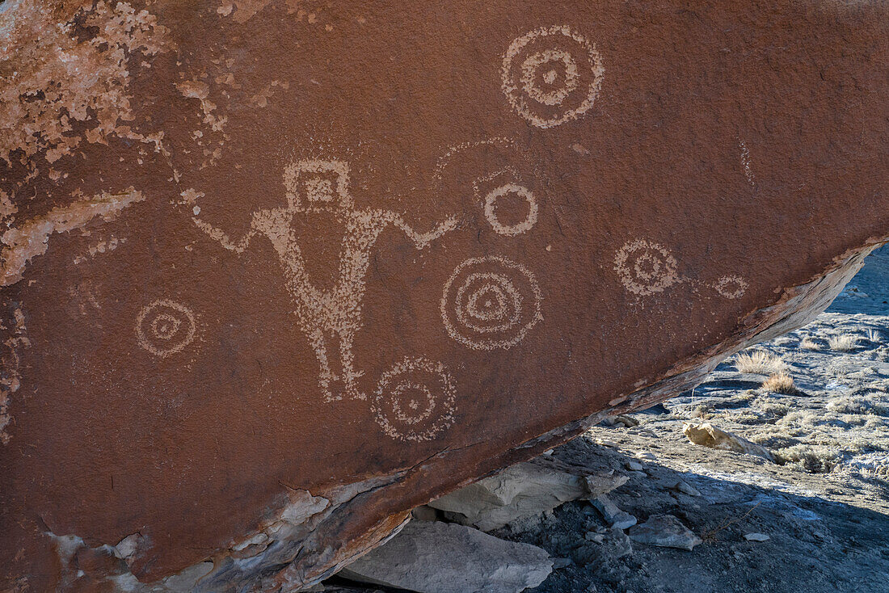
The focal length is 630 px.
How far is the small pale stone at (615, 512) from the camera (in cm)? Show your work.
Endpoints: (593, 498), (630, 527)
Physical size ≈ 17.1 cm
Apparent size = √((630 - 593)² + (527 - 498)²) = 47 px
Depth = focal length × physical size / apparent size = 630 × 17.1 / 47 = 229.2 cm
